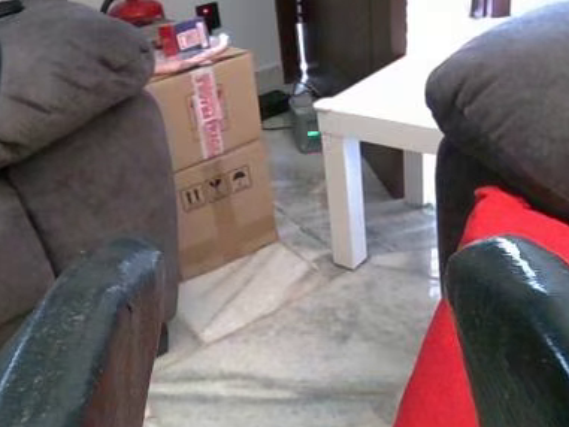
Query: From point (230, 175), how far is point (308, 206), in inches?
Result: 10.8 in.
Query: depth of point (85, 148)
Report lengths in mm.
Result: 801 mm.
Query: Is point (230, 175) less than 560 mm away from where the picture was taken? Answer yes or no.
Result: No.
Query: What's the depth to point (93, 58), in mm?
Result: 749 mm.
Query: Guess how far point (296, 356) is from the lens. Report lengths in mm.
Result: 988 mm.
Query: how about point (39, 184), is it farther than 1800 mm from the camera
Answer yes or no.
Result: No.
